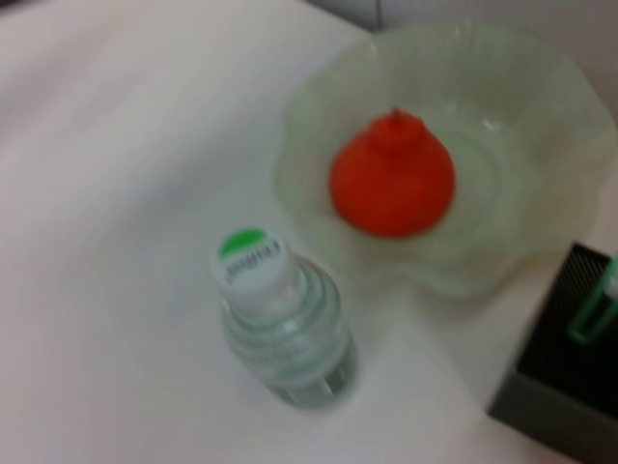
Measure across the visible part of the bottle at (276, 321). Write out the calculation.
Physical size ≈ 5.7 cm
Edge pixels: (241, 359), (324, 271)
Apparent size = √((324 − 241)² + (359 − 271)²) = 121 px
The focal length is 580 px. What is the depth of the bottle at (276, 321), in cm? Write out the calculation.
Distance = focal length × physical size / apparent size = 580 × 5.7 / 121 = 27.3 cm
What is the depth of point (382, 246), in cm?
40.6
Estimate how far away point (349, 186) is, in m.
0.385
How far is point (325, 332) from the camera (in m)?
0.271
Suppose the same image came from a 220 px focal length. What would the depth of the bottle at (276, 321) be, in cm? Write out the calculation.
Distance = focal length × physical size / apparent size = 220 × 5.7 / 121 = 10.4 cm
